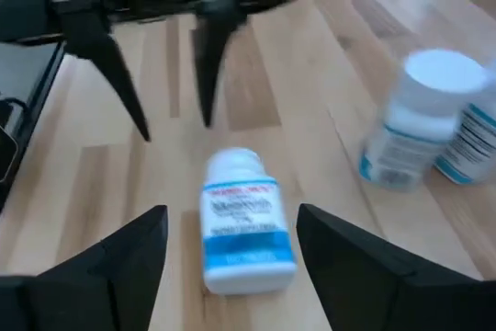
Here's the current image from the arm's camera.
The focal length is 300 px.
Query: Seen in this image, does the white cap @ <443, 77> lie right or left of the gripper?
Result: right
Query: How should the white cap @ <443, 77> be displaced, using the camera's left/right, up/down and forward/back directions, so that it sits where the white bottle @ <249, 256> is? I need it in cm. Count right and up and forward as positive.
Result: -10.8, -9.5, -0.9
